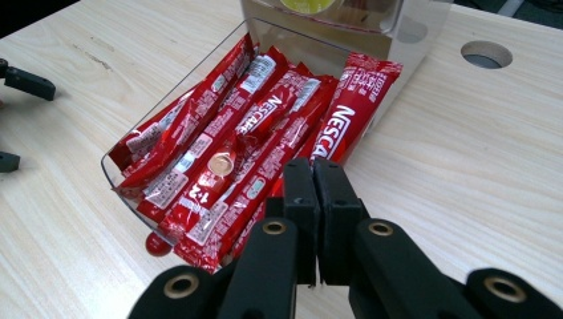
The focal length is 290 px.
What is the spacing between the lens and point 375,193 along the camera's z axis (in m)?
0.226

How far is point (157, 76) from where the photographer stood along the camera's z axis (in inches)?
13.17

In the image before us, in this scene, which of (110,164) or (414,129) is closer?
(110,164)

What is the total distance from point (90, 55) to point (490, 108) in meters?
0.462

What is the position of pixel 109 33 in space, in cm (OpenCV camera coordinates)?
(-23.9, -17.5, 40.0)

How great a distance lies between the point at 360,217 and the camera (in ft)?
0.245

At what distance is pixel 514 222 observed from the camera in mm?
204

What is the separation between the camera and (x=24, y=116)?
31.4 cm

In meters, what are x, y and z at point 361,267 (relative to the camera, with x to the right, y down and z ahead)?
(0.019, 0.026, 0.068)

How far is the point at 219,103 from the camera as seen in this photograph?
0.677 ft

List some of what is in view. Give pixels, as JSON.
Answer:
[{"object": "clear tray", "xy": [114, 174]}]

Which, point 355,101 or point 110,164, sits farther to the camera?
point 110,164

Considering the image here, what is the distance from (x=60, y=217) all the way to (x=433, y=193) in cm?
30.3

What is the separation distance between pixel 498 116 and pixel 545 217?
0.320ft

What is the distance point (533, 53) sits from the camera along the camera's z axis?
0.303 metres

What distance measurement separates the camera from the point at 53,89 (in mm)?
318

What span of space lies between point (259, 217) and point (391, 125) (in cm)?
17.0
